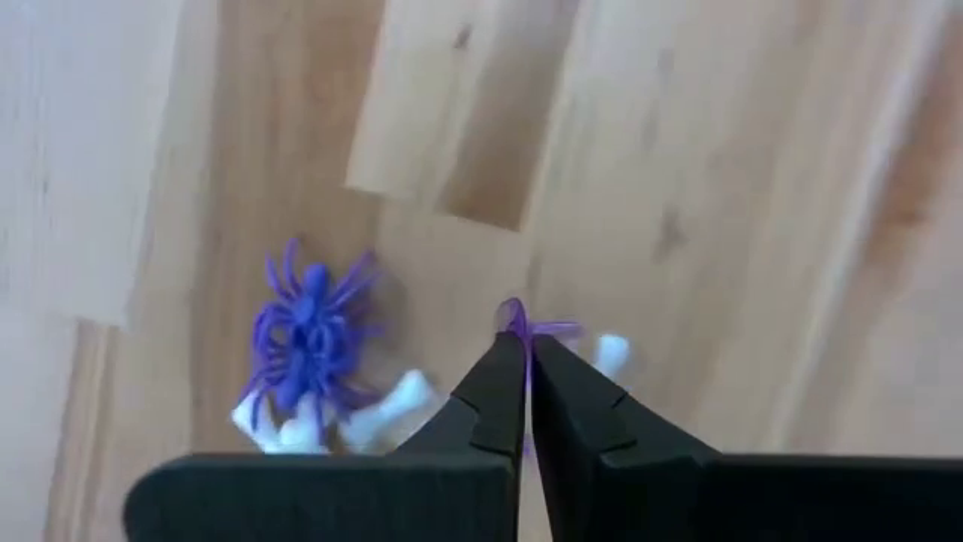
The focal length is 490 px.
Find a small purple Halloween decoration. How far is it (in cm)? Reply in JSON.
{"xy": [309, 333], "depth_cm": 11.1}
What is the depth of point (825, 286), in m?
0.126
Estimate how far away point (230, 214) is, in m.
0.113
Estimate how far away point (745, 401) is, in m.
0.129
